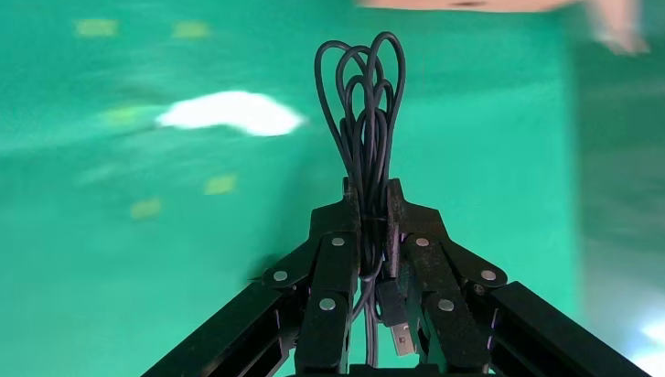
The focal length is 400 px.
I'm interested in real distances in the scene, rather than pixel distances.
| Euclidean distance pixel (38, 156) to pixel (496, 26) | 40.4 centimeters |
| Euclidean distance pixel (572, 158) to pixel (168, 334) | 41.5 centimeters |
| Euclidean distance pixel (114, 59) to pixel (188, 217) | 13.7 centimeters |
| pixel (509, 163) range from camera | 38.3 centimeters |
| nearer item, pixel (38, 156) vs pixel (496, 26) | pixel (38, 156) |
